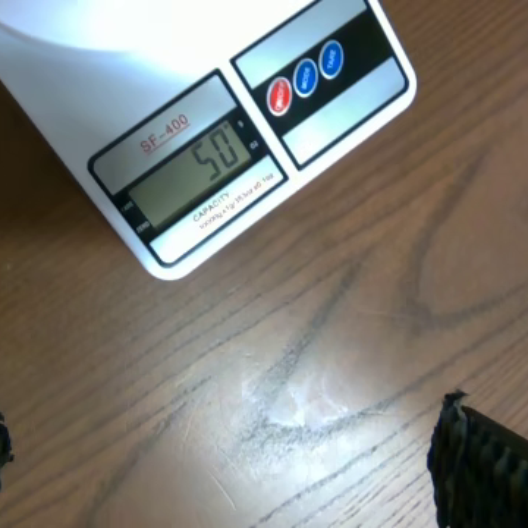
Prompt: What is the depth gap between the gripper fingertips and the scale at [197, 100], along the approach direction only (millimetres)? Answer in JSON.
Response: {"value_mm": 135}

